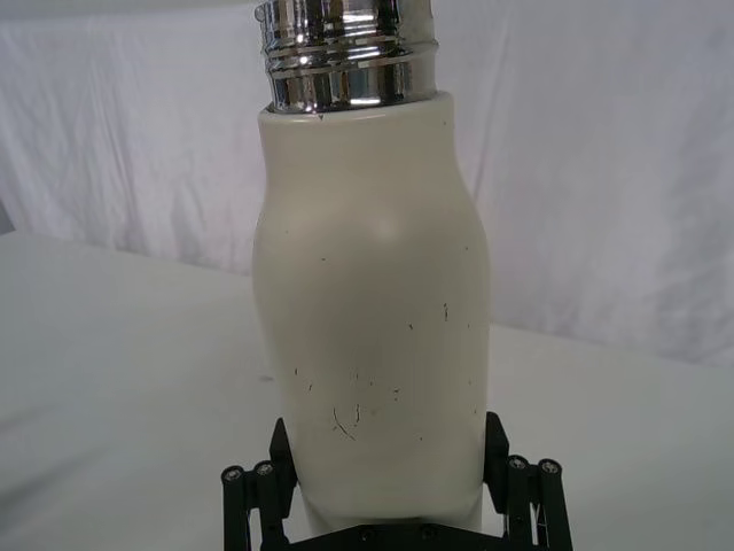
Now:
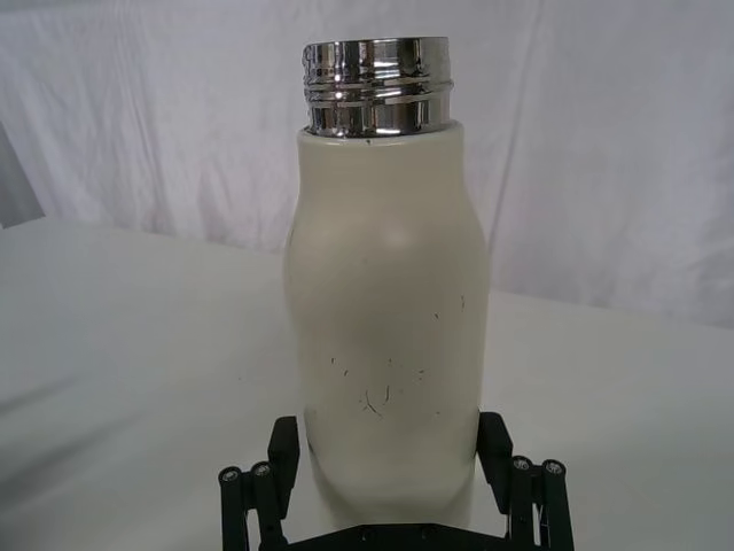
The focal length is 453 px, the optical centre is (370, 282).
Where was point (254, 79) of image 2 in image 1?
[227, 102]
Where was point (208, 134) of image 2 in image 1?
[181, 154]
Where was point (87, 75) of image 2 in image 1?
[59, 90]
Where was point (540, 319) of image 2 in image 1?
[508, 352]
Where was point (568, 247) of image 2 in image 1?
[538, 277]
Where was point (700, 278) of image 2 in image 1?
[665, 311]
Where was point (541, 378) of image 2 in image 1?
[505, 416]
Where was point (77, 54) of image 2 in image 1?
[48, 69]
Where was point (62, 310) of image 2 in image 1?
[23, 336]
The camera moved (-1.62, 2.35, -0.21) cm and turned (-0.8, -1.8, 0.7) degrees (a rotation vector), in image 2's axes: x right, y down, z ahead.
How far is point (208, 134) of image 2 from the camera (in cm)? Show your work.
Match in image 1: (181, 154)
Lens distortion: small
Without the rotation = (181, 154) rotated by (0.8, 1.8, -0.7) degrees = (195, 151)
Shift in y = 151 - 134 = 17 px
Pixels from centre = 151 - 282 = -131 px
Depth = (focal length * move down - pixels from centre * move ahead) / shift = (453 * 2.35 - (-131) * (-0.21)) / 17 = (1064.55 - 27.51) / 17 = 1037.04 / 17 = 61.0 cm
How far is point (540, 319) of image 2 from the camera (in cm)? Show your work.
Match in image 1: (508, 352)
Lens distortion: small
Without the rotation = (508, 352) rotated by (0.8, 1.8, -0.7) degrees = (524, 344)
Shift in y = 344 - 319 = 25 px
Pixels from centre = 344 - 282 = 62 px
Depth = (focal length * move down - pixels from centre * move ahead) / shift = (453 * 2.35 - 62 * (-0.21)) / 25 = (1064.55 - (-13.02)) / 25 = 1077.57 / 25 = 43.1 cm
